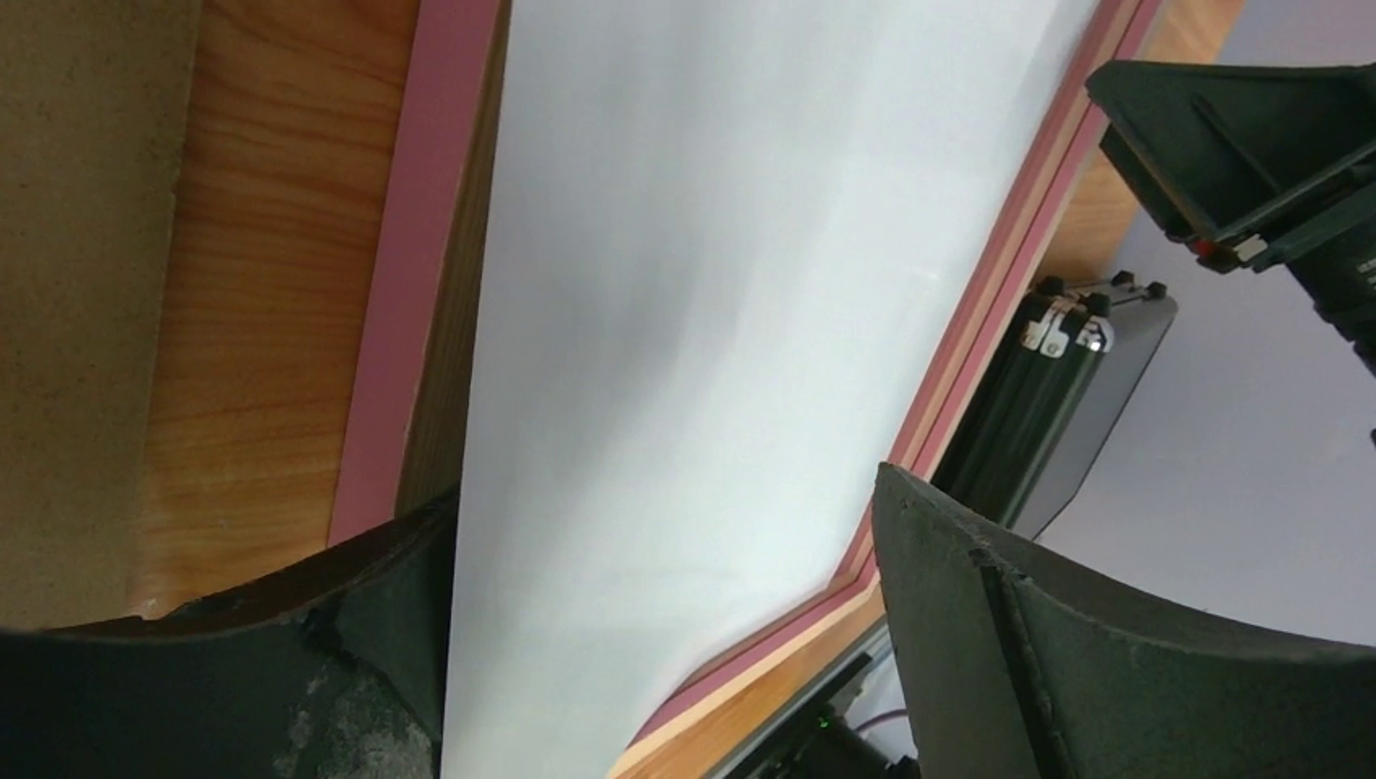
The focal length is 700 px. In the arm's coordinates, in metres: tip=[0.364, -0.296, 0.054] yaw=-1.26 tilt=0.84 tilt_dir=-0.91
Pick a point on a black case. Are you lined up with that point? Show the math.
Black case: at (1086, 331)
Spot straight below the gripper: (590, 409)
Error right in the image: about 0.297 m
Error up in the image: about -0.086 m (as if seen from straight overhead; perspective puts the point's pixel above the landing spot)
Image right, in the arm's axes = (cos(yaw), sin(yaw)) = (cos(-1.26), sin(-1.26)) = (0.306, -0.952)
Image up, in the arm's axes = (-sin(yaw), cos(yaw)) = (0.952, 0.306)
Move = error right * image right + error up * image up = 0.297 * (0.306, -0.952) + (-0.086) * (0.952, 0.306) = (0.009, -0.309) m
Goal = tip + move = (0.364, -0.296) + (0.009, -0.309) = (0.373, -0.605) m
Distance to move = sqrt(0.009^2 + (-0.309)^2) = 0.309 m
Lined up (within 0.02 m)? 0.309 >= 0.02, so no
